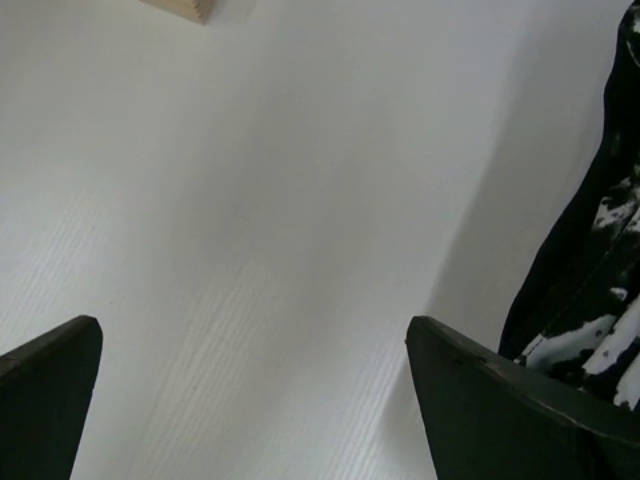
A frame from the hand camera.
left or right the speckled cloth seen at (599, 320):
right
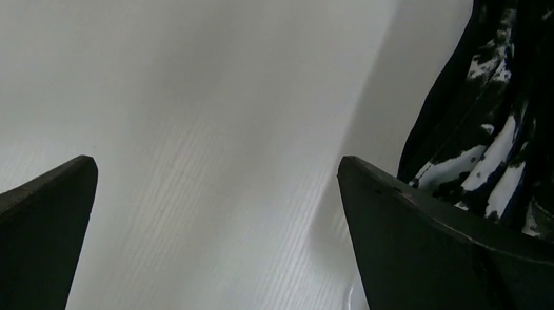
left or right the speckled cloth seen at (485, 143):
right
